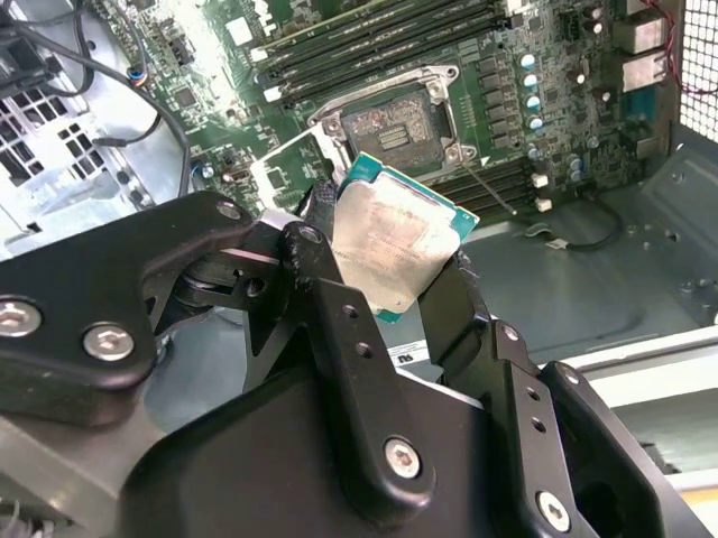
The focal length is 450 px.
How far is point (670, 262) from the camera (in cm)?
24.9
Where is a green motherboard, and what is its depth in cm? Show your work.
Location: (460, 92)
Edge pixels: (168, 108), (654, 108)
Apparent span = 654 - 168 = 486 px
Actual span: about 31.5 cm
Depth = focal length * actual span / apparent span = 450 * 31.5 / 486 = 29.2 cm
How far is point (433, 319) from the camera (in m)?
0.144
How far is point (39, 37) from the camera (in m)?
0.254
